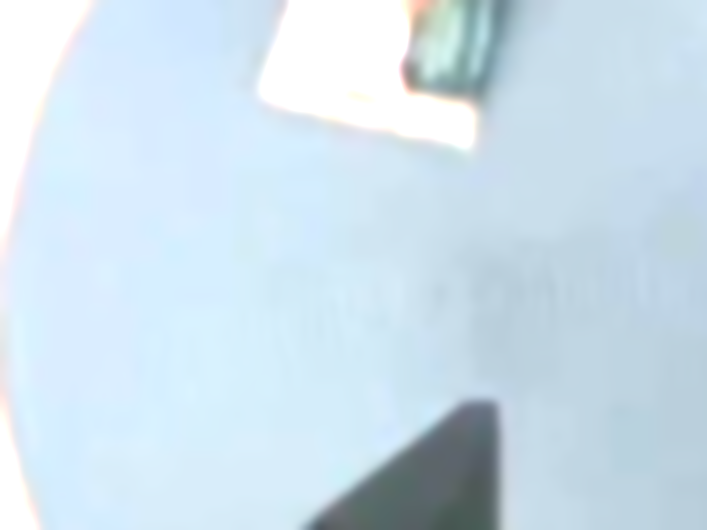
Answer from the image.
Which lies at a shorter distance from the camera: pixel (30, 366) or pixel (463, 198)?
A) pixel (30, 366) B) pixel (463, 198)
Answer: B
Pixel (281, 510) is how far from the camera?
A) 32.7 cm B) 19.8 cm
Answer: A
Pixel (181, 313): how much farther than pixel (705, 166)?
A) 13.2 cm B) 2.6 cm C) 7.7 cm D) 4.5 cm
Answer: C
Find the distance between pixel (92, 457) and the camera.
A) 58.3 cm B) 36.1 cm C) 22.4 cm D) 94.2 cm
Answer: B
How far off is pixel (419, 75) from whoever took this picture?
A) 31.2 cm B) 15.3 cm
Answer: A
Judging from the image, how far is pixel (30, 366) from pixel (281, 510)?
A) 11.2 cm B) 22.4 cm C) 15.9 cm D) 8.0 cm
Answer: A
